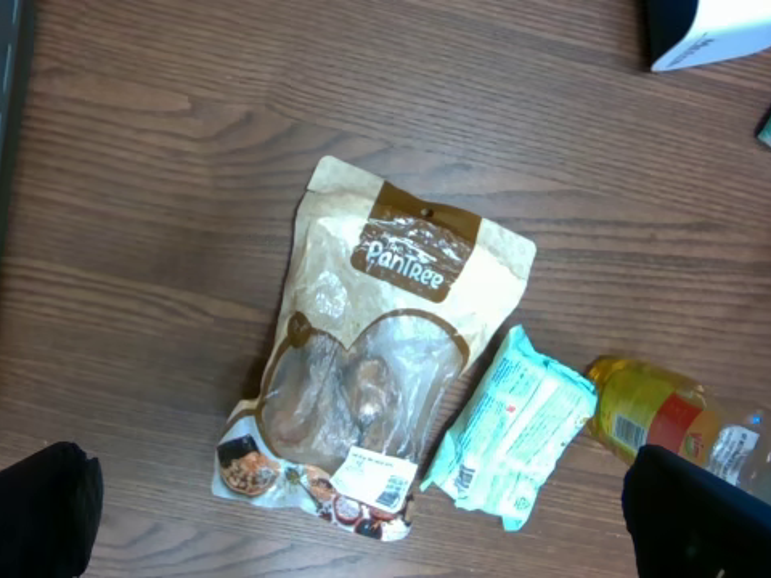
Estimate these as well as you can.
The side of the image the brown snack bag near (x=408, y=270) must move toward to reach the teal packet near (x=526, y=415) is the right.
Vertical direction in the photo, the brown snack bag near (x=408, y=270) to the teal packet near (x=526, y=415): down.
